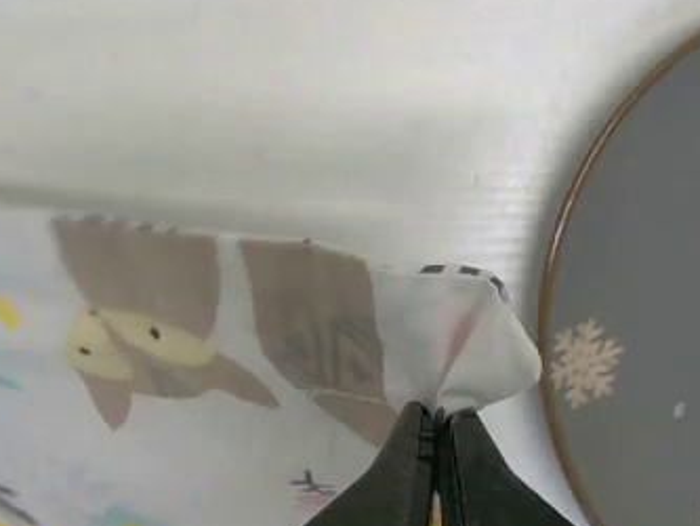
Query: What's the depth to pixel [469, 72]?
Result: Approximately 25.3cm.
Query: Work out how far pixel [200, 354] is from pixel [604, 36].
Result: Approximately 16.2cm.
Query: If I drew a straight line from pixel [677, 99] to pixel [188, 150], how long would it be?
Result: Approximately 14.7cm.
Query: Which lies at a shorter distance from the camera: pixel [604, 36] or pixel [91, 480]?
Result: Pixel [604, 36].
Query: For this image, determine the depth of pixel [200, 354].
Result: Approximately 27.5cm.
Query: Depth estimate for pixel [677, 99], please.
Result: Approximately 23.1cm.
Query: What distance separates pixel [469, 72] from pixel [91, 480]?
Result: Approximately 18.4cm.
